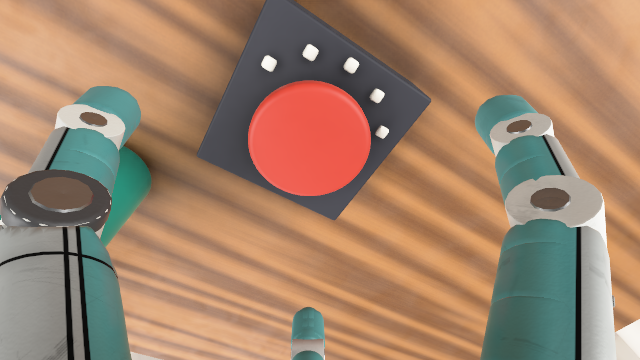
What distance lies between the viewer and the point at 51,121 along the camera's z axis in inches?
9.64

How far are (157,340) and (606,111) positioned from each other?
56.1 cm

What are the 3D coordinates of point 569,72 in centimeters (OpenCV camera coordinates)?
(19.7, -8.5, 23.8)

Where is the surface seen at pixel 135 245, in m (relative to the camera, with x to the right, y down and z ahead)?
(-0.195, 0.069, 0.318)

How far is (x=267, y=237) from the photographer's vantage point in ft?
1.045

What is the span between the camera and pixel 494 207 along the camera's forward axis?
30.7 centimetres

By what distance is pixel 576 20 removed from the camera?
0.717 ft

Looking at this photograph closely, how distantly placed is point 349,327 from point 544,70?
360 millimetres

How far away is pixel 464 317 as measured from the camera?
40.5cm

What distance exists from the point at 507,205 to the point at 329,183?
133mm

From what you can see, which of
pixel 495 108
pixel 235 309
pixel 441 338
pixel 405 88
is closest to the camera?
pixel 495 108

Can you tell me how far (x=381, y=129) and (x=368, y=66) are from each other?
4.2cm

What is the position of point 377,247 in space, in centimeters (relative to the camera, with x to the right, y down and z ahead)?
(6.3, 7.4, 33.1)

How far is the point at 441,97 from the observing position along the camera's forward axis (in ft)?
0.804

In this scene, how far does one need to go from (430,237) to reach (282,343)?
0.259 meters

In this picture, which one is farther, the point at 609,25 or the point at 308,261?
the point at 308,261

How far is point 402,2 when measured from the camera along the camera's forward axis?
0.209 metres

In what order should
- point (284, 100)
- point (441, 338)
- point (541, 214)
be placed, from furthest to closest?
1. point (441, 338)
2. point (284, 100)
3. point (541, 214)

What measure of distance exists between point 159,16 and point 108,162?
0.574 feet

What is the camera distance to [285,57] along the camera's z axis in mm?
183

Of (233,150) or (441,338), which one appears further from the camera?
(441,338)

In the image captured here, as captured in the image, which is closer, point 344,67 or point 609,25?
point 344,67

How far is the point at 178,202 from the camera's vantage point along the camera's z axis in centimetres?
29.1
